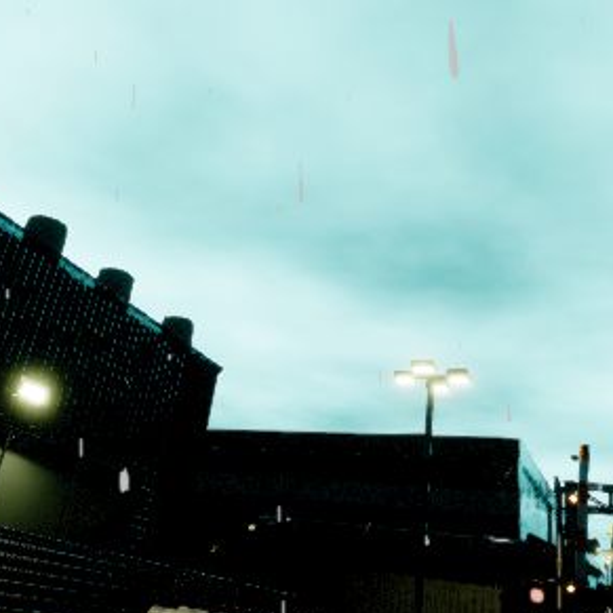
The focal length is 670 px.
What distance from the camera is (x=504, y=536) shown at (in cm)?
3015

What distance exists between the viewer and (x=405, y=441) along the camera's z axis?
3379cm

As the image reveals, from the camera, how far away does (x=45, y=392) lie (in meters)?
10.0

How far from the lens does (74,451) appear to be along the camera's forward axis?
1083 centimetres

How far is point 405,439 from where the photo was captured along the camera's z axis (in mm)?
33854

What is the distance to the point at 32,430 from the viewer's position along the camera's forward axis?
1004 centimetres

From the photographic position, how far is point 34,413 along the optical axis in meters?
10.0

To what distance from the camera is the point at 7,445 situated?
31.7ft

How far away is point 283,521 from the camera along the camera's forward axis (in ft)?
109
